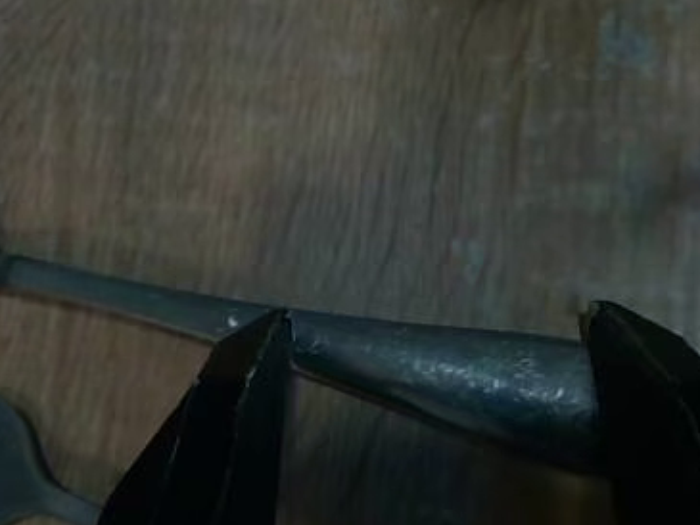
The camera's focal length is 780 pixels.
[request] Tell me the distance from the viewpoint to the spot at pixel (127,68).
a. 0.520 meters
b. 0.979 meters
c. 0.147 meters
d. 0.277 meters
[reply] c. 0.147 meters
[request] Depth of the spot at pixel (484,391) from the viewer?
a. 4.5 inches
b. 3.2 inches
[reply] a. 4.5 inches
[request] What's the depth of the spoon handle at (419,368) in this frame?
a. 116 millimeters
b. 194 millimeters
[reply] a. 116 millimeters
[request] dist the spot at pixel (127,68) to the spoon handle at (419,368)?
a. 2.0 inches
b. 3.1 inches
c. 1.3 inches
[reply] b. 3.1 inches
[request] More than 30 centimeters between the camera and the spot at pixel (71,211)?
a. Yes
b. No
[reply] b. No
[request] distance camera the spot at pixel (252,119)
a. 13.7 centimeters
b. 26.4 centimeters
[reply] a. 13.7 centimeters
